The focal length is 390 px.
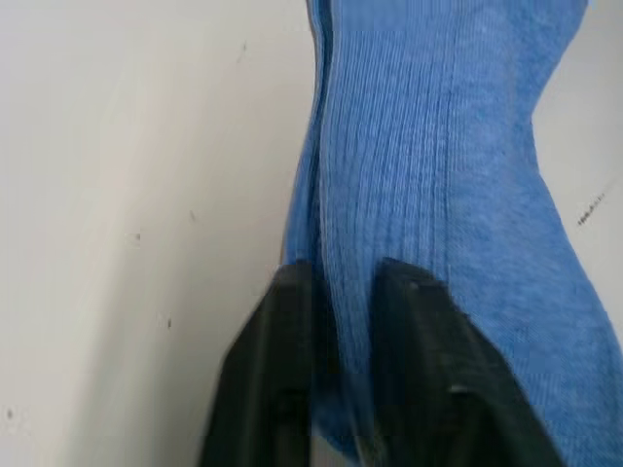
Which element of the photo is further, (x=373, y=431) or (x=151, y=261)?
(x=151, y=261)

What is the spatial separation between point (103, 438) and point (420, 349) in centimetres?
9.8

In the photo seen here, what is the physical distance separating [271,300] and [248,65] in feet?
0.394

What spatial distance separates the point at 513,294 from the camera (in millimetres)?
98

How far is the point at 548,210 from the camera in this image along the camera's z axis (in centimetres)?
11.6

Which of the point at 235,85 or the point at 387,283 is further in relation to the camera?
the point at 235,85

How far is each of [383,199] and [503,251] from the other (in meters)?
0.035

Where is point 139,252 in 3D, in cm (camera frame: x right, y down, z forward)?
(-5.9, 0.8, 12.8)

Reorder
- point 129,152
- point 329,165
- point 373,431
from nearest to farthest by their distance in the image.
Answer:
point 373,431 → point 329,165 → point 129,152

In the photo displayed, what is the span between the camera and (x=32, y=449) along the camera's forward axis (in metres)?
0.106

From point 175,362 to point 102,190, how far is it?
0.068 meters

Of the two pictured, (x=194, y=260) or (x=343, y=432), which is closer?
(x=343, y=432)

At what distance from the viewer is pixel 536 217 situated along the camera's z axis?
112 millimetres

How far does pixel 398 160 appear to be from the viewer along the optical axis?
0.105 metres

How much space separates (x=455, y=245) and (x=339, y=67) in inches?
2.51

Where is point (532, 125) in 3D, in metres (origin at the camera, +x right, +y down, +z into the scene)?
(0.079, -0.037, 0.138)

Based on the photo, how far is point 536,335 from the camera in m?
0.095

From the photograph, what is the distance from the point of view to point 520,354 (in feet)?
0.300

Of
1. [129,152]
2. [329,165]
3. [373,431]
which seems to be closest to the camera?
[373,431]

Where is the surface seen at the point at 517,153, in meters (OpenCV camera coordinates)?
(0.062, -0.023, 0.117)

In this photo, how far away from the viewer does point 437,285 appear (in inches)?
3.01

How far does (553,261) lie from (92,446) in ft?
0.456

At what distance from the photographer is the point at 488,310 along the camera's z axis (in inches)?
3.71
